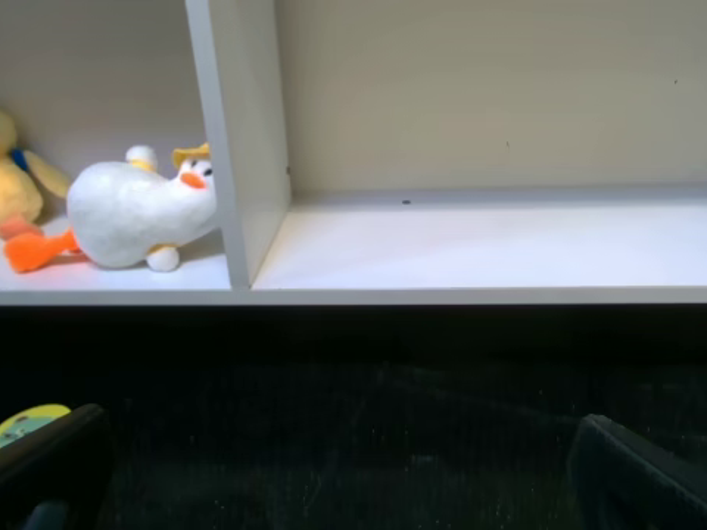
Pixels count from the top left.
Q: Could you estimate how far the spot at pixel [18, 277] is from the camera? Reply in plain English.
A: It's roughly 36.3 cm from the lens.
Q: Quick one: the spot at pixel [470, 383] or the spot at pixel [513, 202], which is farther out from the camera? Reply in plain English.
A: The spot at pixel [513, 202], it's more distant.
Q: Tell me how far into the scene the spot at pixel [401, 261] sits, measured from the camera. Reply in plain English.
A: It's 36.7 cm away.
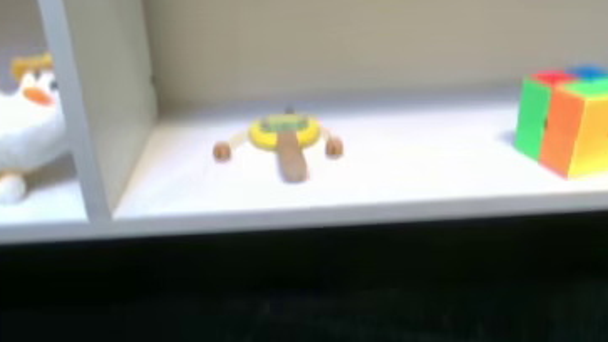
Q: Could you estimate how far the spot at pixel [116, 217] is from the camera? Reply in plain English.
A: It's roughly 32.4 cm from the lens.
Q: Tell me how far into the scene the spot at pixel [409, 232] sits, measured from the camera. Reply in plain English.
A: It's 39.3 cm away.
